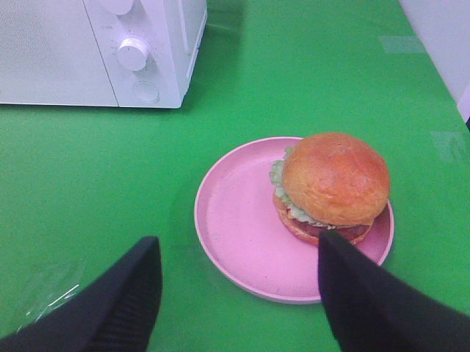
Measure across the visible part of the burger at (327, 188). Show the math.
Actual span ≈ 10.9 cm
Endpoints: (274, 190), (390, 186)
Apparent span = √((390 − 274)² + (190 − 186)²) = 116 px
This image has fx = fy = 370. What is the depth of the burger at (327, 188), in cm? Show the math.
Depth = focal length × actual span / apparent span = 370 × 10.9 / 116 = 34.8 cm
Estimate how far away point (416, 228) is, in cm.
41.5
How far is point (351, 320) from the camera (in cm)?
8.0
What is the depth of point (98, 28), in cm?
44.0
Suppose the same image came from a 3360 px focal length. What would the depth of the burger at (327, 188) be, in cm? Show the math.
Depth = focal length × actual span / apparent span = 3360 × 10.9 / 116 = 315.7 cm
